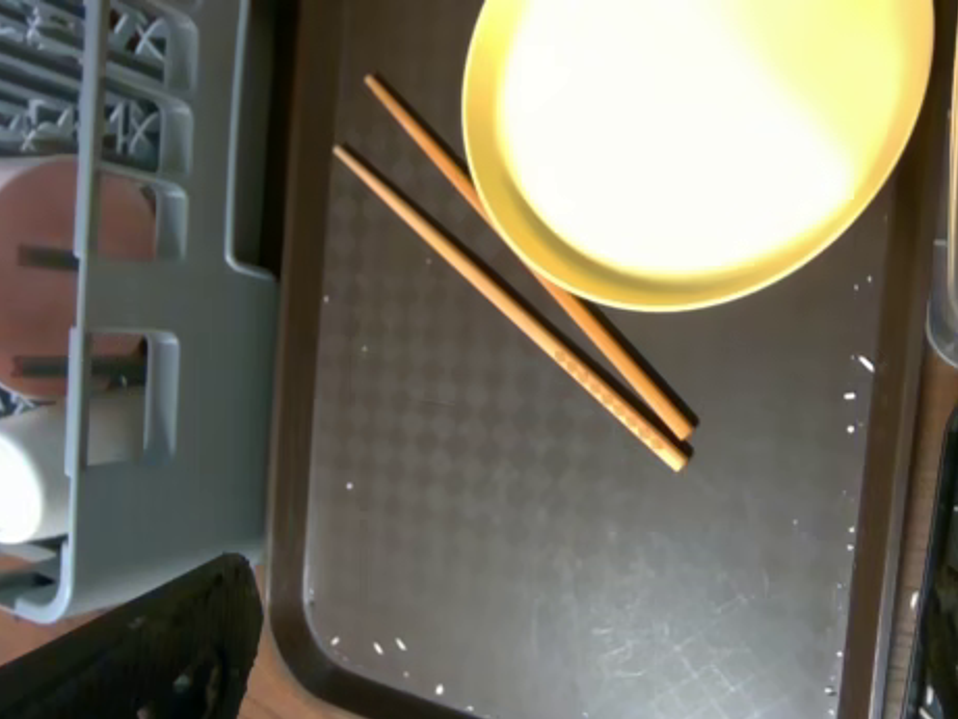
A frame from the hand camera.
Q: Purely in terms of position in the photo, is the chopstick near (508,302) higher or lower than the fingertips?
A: higher
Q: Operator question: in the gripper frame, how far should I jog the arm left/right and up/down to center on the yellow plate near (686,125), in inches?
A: 1.6 inches to the right, 1.9 inches up
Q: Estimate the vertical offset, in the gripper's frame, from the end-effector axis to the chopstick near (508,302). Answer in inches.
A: 1.1 inches down
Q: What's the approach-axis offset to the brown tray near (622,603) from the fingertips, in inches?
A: about 6.0 inches
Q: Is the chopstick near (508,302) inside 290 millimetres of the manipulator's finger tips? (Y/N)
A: Y
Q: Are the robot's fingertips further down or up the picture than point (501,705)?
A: up
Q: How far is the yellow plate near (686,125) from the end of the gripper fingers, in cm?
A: about 23.1 centimetres
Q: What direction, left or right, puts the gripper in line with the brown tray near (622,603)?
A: right
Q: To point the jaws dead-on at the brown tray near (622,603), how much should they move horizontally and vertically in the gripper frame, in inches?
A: 0.7 inches to the right, 5.6 inches down
